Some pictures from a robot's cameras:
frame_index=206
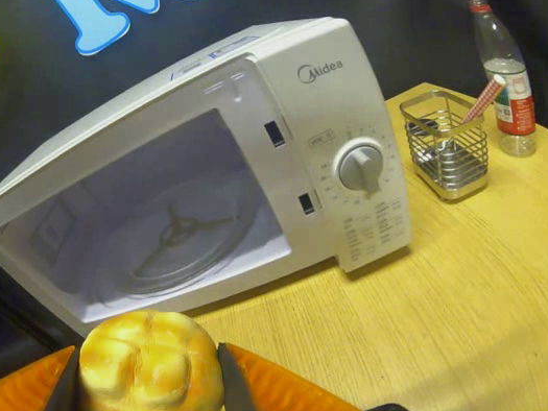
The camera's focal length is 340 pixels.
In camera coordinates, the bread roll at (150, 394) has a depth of 10 cm.
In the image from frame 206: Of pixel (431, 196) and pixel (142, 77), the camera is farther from pixel (142, 77).
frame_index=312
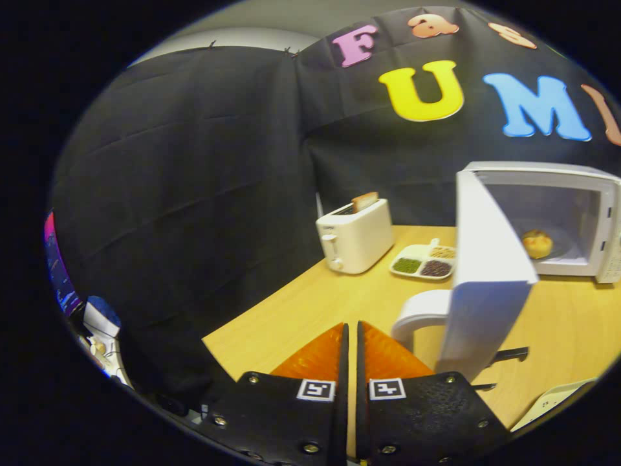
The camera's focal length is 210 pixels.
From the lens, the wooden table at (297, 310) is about 43 cm away.
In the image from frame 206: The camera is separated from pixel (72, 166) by 20 cm.
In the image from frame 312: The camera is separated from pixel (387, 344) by 10 cm.
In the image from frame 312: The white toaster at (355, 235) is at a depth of 46 cm.
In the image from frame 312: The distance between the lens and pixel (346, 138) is 78 cm.
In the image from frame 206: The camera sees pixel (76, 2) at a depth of 42 cm.
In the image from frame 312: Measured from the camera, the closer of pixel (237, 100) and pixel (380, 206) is pixel (380, 206).
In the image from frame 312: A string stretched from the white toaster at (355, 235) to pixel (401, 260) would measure 15 cm.
